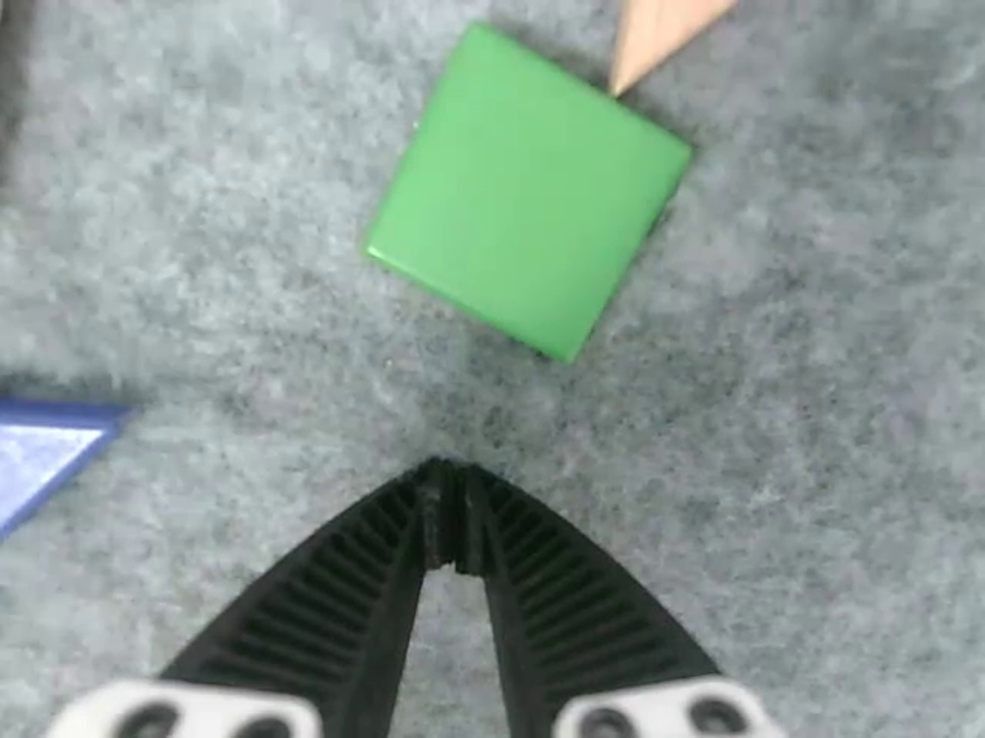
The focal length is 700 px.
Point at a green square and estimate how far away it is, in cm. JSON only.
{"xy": [531, 191], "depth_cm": 9.6}
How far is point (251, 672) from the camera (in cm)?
8.0
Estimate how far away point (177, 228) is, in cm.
10.4
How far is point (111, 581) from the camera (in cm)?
12.0
